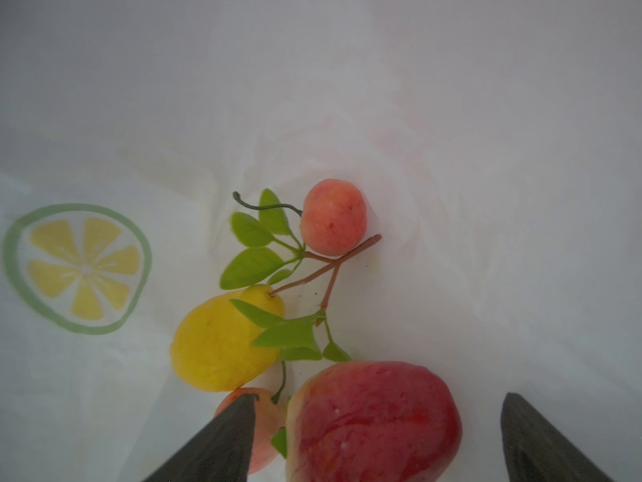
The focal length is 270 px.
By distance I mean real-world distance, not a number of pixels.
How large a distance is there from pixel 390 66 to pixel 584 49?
0.363 ft

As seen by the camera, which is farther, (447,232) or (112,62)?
(112,62)

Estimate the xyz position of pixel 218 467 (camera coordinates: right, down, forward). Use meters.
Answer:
(-0.027, 0.058, 0.077)

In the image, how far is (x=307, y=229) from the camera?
149mm

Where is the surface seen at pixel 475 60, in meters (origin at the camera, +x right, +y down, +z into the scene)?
(0.095, -0.103, 0.153)

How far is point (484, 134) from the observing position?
13.8cm

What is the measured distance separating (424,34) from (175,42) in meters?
0.239

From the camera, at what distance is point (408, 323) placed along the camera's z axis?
135 millimetres

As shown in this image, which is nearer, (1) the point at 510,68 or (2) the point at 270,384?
(1) the point at 510,68

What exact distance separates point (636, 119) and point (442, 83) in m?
0.096

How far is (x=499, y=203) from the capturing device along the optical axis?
0.405ft

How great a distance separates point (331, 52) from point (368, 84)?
59 mm

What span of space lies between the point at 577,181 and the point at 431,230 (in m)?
0.067

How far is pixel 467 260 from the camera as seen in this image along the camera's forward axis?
12.5 cm

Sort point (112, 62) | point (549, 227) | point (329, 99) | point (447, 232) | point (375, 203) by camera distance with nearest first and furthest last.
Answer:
point (549, 227), point (447, 232), point (375, 203), point (329, 99), point (112, 62)

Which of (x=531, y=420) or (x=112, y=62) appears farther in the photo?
(x=112, y=62)

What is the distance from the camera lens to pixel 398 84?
18.1 centimetres

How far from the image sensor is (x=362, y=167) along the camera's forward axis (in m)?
0.179

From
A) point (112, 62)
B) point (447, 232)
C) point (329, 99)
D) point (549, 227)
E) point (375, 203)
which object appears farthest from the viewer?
point (112, 62)

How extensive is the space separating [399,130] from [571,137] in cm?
9.0

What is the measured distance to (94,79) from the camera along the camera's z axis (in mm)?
314

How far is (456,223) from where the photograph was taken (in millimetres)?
134

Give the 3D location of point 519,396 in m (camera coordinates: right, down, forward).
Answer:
(0.063, 0.046, 0.077)
